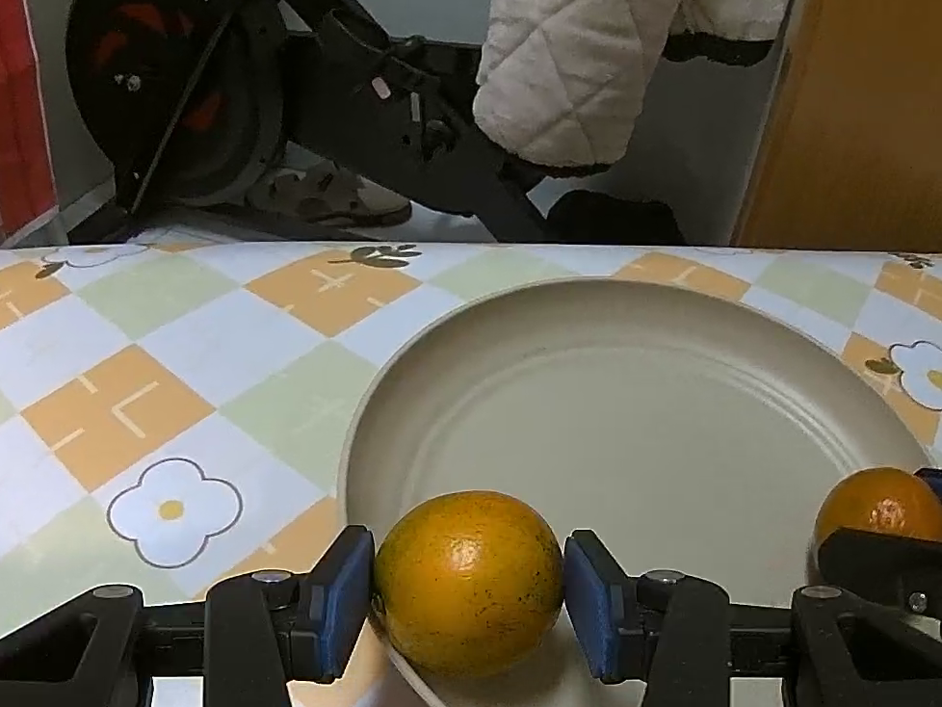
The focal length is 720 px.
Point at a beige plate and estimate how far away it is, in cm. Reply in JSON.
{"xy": [682, 424], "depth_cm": 24.5}
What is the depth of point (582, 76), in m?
0.606
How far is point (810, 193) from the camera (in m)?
0.507
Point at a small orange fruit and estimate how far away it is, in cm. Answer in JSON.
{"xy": [468, 572], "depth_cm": 13.4}
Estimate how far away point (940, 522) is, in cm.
16.8
